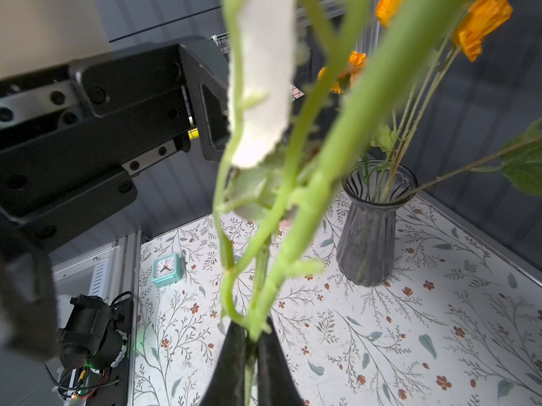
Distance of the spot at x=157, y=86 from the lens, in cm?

Roughly 11.8 cm.

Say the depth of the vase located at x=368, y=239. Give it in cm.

The camera is 37.9 cm from the vase located at x=368, y=239.

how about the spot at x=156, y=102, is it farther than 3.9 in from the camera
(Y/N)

Y

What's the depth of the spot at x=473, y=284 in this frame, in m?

Looks like 0.435 m.

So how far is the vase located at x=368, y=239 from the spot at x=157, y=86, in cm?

Just about 35.7 cm.

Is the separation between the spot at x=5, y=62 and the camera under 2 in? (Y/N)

N

